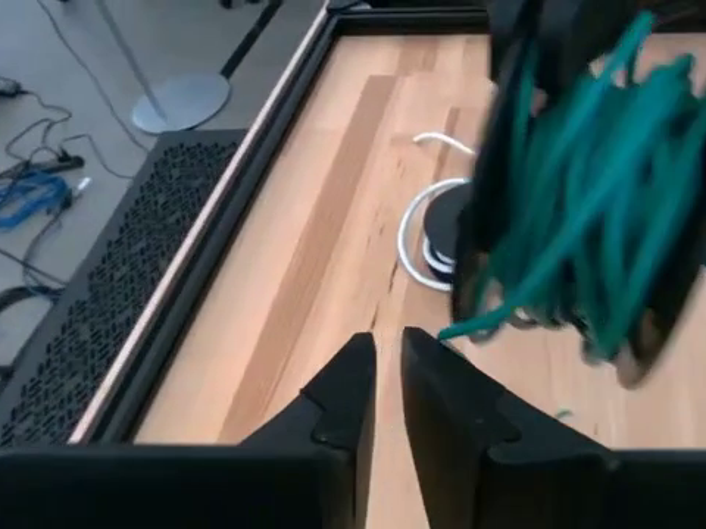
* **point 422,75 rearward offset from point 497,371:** 18.1 centimetres.
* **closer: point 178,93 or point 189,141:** Point 189,141.
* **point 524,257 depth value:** 8.0 centimetres.
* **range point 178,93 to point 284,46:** 48.3 centimetres.
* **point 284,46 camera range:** 199.8 centimetres.
